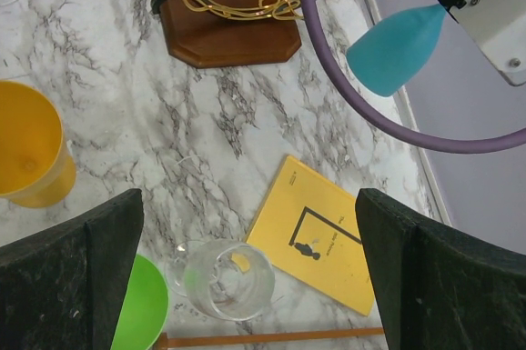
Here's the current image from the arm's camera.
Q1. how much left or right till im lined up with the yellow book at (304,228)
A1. 6.2 centimetres right.

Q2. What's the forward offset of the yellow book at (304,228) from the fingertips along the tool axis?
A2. 15.3 centimetres.

